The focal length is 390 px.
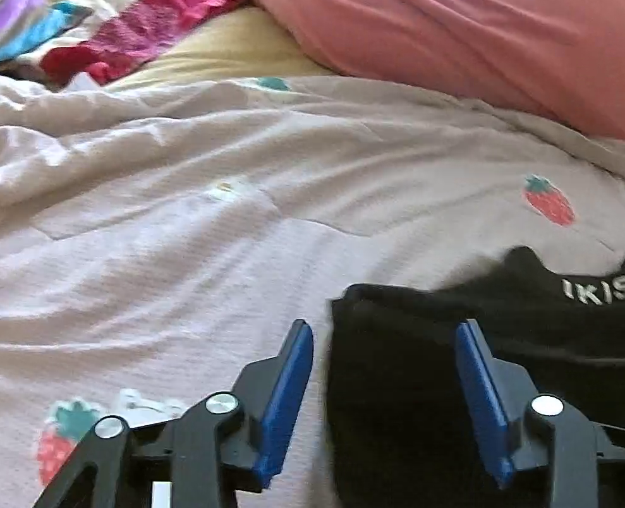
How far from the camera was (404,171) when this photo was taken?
1.104 ft

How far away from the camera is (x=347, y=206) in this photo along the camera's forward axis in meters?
0.301

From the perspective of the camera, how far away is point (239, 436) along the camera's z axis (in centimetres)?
7.5

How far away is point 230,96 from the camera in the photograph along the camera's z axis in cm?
37.2

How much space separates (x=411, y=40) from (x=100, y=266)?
0.405m

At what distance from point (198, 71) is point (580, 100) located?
0.498 meters

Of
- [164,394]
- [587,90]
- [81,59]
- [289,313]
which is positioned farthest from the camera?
[81,59]

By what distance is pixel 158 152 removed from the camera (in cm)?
30.5

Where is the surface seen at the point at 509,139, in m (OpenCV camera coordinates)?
(0.222, -0.132, 0.392)

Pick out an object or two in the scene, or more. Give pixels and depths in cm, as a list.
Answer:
- pale strawberry-print quilt (143,239): 25.2 cm

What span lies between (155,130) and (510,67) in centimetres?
39.0

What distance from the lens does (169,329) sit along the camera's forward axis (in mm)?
220

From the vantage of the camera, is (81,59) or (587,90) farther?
(81,59)

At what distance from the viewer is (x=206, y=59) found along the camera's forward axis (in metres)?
0.501

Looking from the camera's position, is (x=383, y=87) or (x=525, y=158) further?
(x=383, y=87)

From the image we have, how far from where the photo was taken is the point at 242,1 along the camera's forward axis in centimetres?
73.0

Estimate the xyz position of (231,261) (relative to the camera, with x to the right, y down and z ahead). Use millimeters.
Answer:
(-54, 5, 257)

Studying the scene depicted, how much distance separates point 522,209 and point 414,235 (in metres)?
0.130
